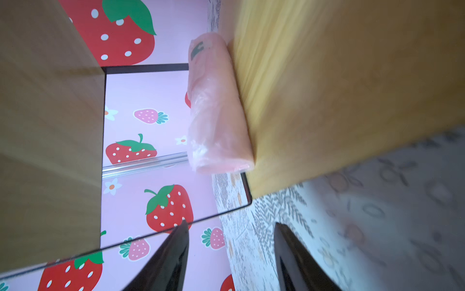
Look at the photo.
Q: Is the pink roll at x=218, y=141 within a radius of 10 centimetres around the gripper fingertips?
A: yes
